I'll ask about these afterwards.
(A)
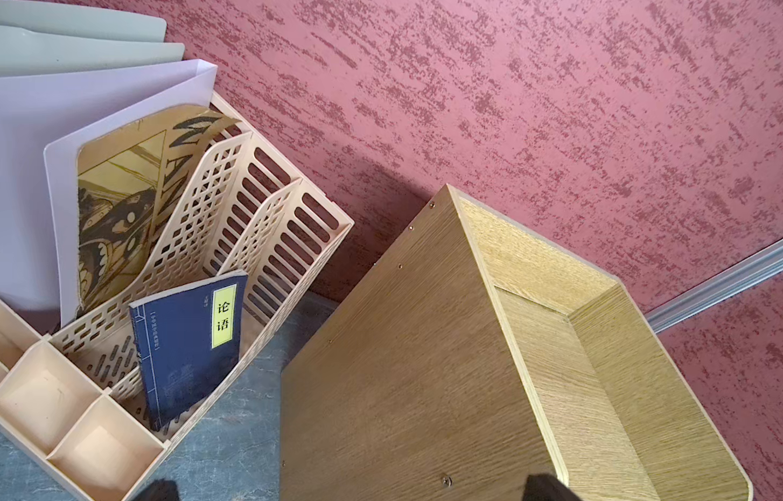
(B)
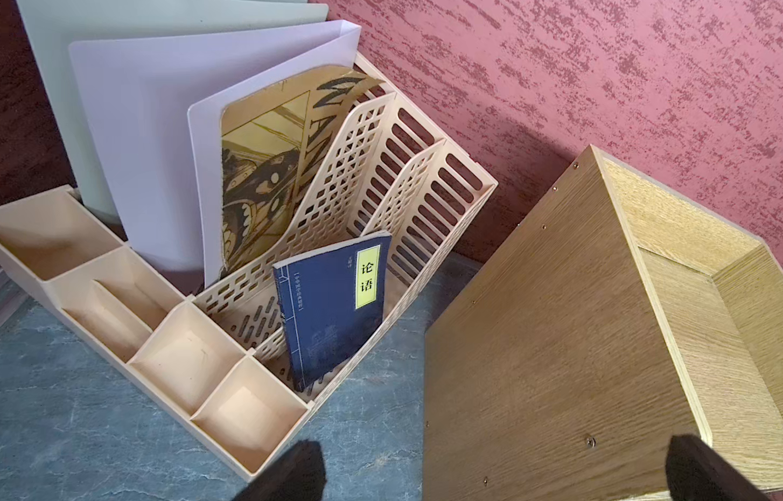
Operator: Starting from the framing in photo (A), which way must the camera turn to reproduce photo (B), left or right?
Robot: left
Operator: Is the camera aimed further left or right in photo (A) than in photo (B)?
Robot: right
